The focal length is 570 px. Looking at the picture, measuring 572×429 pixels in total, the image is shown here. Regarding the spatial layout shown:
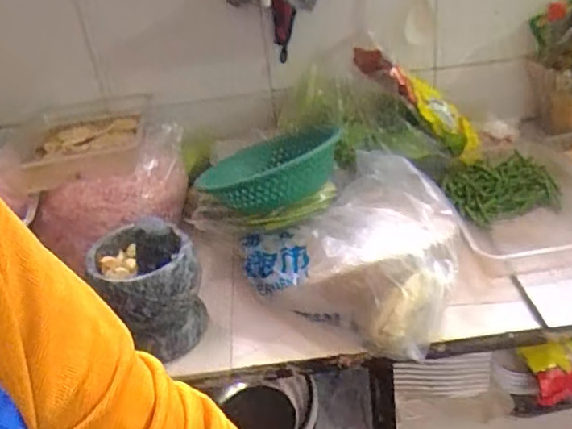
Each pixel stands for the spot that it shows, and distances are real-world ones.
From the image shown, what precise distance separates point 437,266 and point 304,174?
0.233m

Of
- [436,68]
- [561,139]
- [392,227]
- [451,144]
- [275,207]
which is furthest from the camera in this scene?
[436,68]

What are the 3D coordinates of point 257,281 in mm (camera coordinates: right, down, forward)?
(-41, 96, 832)

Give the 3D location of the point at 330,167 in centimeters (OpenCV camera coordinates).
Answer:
(7.4, -7.8, 94.6)

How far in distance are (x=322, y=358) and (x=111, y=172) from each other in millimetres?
487

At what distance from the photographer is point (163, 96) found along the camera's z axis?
1215mm

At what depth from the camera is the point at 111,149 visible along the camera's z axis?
1.017 m

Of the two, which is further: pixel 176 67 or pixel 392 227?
pixel 176 67

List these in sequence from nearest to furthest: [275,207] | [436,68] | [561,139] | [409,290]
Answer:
[409,290] < [275,207] < [561,139] < [436,68]

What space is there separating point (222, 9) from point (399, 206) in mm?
585

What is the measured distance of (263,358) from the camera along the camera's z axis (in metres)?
0.760

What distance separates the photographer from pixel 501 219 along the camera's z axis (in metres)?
0.929

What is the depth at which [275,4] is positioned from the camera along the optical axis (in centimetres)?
106.2

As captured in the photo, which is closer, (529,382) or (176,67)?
(529,382)

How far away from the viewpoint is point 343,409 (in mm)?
1079

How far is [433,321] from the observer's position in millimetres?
722

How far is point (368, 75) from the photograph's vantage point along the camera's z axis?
3.387 ft

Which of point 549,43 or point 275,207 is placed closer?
point 275,207

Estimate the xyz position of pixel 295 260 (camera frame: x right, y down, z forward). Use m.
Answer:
(0.013, 0.062, 0.776)

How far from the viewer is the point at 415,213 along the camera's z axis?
0.793 meters

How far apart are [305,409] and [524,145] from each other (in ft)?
2.121

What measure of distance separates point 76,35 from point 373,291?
2.759 feet

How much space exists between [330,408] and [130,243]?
53.7 cm
